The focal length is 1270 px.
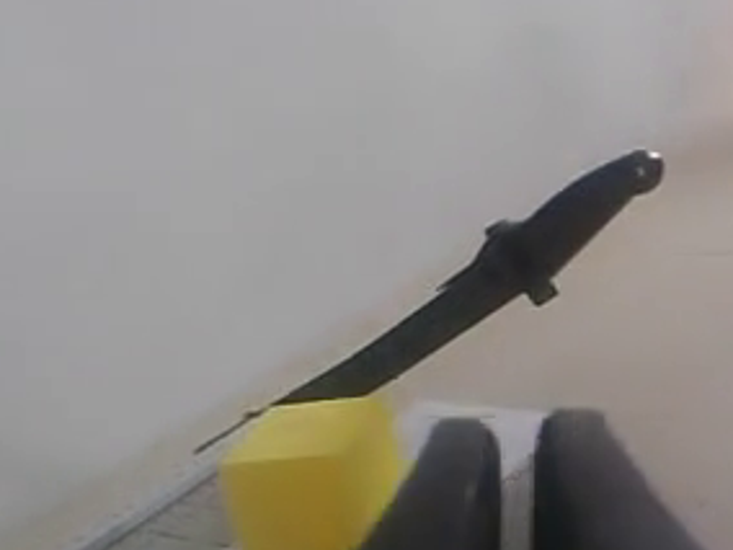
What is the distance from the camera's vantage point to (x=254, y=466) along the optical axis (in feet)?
1.856

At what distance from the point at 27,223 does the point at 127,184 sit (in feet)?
0.250

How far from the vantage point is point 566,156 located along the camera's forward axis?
4.010ft

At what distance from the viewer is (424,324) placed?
0.672 m

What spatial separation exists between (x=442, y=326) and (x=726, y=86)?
0.912 meters

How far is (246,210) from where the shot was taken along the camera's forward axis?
926 millimetres

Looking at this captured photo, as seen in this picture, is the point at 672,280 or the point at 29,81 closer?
the point at 29,81

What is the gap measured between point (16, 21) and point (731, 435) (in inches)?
18.96

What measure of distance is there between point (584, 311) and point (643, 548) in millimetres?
846

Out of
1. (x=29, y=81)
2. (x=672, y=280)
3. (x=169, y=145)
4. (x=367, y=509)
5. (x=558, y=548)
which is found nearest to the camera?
(x=558, y=548)

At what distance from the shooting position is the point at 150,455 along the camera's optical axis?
0.864 metres

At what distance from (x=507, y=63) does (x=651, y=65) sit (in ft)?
0.853

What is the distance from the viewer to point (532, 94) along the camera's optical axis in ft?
3.853

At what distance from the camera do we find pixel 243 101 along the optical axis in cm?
91.9

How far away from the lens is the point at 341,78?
0.990m

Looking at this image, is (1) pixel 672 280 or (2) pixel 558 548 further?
(1) pixel 672 280

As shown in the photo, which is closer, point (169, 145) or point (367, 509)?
point (367, 509)

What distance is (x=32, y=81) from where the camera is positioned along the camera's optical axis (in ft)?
2.607

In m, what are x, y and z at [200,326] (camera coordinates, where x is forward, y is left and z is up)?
(0.904, 0.114, -0.035)

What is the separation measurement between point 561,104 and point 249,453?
2.364 ft

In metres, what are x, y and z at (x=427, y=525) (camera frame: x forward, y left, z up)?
(0.093, -0.004, -0.018)

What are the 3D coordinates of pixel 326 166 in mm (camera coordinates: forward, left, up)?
(984, 30, 84)

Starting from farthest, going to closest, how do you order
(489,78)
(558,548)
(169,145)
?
(489,78) → (169,145) → (558,548)
